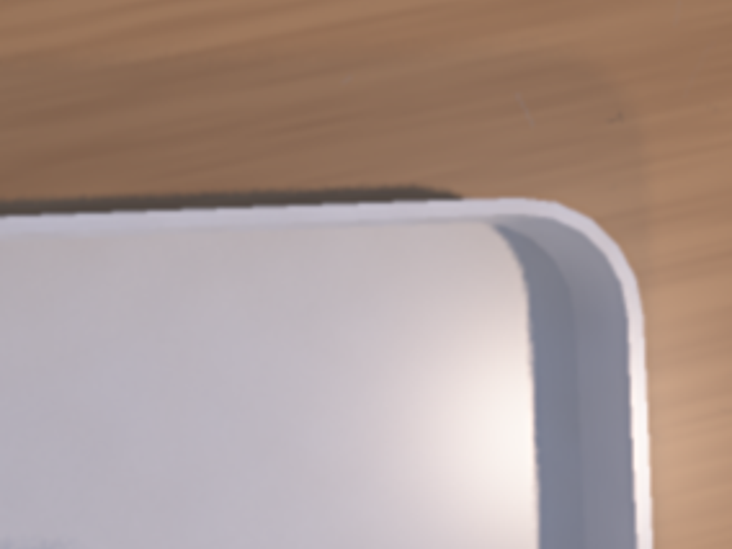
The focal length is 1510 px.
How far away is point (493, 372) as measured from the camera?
24.1 centimetres

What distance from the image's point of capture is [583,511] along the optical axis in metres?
0.243

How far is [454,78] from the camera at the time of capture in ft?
0.801

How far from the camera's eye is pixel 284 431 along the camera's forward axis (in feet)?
0.766
